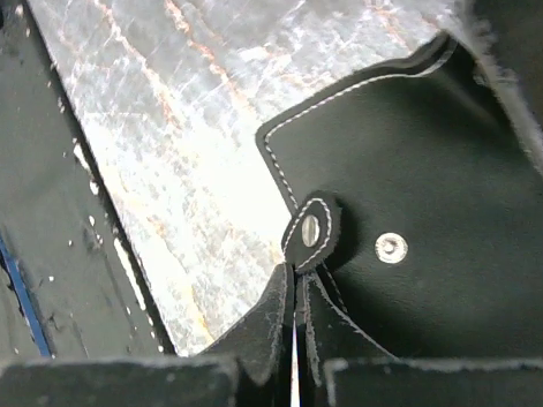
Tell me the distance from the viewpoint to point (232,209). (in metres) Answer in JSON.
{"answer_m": 0.17}
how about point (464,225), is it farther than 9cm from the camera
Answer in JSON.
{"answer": true}
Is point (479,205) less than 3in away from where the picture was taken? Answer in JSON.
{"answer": false}
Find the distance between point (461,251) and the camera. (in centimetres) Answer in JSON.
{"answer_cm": 12}
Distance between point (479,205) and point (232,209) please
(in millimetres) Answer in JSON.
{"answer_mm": 89}
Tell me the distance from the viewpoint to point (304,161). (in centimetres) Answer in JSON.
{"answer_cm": 14}
